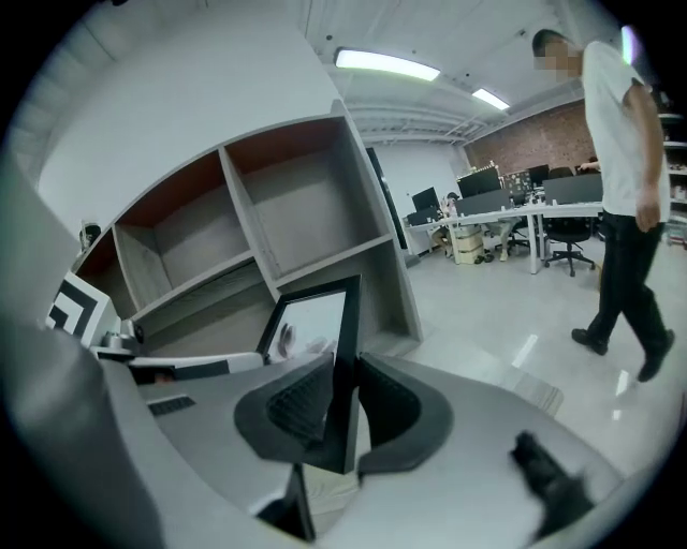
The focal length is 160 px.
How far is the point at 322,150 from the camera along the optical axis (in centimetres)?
35.0

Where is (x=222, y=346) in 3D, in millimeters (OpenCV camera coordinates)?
(-348, 199, 372)

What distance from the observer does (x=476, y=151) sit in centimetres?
301.9

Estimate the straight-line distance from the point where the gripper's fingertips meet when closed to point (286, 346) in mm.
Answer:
60

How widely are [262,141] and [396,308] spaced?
1.657ft

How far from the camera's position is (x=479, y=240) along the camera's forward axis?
2.202m

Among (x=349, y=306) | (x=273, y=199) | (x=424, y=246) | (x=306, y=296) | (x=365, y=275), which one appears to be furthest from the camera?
(x=424, y=246)

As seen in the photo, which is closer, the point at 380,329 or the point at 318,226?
the point at 318,226

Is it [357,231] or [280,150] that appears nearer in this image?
[280,150]

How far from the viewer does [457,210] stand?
2.013 m

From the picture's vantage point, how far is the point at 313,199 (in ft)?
1.262

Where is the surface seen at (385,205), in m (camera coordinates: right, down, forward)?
(0.080, -0.144, 0.307)

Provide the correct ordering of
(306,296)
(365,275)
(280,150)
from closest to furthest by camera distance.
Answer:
(306,296) < (280,150) < (365,275)

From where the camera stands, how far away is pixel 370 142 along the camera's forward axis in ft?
9.005

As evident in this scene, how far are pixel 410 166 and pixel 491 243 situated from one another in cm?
238.5

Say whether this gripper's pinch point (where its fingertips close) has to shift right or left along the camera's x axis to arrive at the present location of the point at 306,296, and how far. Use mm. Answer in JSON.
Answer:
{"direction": "left", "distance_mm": 35}

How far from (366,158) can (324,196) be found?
0.481 feet

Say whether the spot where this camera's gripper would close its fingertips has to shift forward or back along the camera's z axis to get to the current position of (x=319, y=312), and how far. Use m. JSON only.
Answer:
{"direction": "forward", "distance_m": 0.041}

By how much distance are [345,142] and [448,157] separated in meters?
4.978

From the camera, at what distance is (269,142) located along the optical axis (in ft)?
0.819

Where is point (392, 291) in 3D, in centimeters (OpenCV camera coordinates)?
(12.2, 3.9, 42.1)

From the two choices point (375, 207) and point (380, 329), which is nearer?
point (375, 207)

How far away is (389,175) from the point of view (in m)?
3.094

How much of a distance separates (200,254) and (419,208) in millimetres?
3310

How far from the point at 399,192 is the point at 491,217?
207.9cm

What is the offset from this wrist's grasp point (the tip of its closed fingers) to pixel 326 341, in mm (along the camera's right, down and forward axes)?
(-9, 1, 21)

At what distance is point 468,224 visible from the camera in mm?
2094
